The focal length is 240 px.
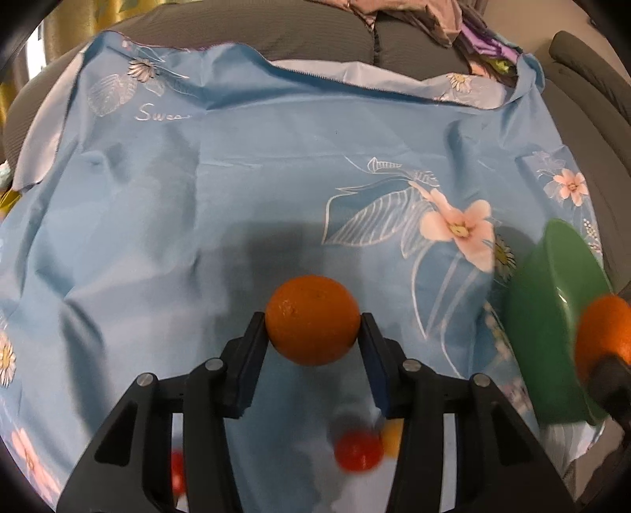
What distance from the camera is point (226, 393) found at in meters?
0.065

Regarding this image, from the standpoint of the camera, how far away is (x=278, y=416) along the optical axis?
116 mm

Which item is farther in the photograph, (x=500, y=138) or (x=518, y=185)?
(x=500, y=138)

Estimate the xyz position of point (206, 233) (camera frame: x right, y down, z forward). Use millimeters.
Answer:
(-70, -15, 142)

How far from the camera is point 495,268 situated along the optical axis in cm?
19.2

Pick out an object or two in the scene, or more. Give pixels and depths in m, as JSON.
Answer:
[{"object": "small red fruit", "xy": [357, 450], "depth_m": 0.091}, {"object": "blue flowered cloth", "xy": [236, 178], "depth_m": 0.192}]

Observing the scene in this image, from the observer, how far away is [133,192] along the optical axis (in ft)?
0.468

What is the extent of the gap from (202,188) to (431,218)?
18.6 cm

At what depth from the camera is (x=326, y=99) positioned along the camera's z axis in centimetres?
32.6

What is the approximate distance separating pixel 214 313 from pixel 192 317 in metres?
0.016

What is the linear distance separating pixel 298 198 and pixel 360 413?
6.06 inches

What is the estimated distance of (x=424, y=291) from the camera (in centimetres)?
15.9

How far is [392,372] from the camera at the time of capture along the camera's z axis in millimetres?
75

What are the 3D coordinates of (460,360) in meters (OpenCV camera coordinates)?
(0.103, 0.073, 0.140)

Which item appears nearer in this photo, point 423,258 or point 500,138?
point 423,258

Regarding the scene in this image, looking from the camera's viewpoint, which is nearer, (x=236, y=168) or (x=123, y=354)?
(x=123, y=354)

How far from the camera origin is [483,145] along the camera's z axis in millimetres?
347

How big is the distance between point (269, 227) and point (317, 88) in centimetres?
31.0
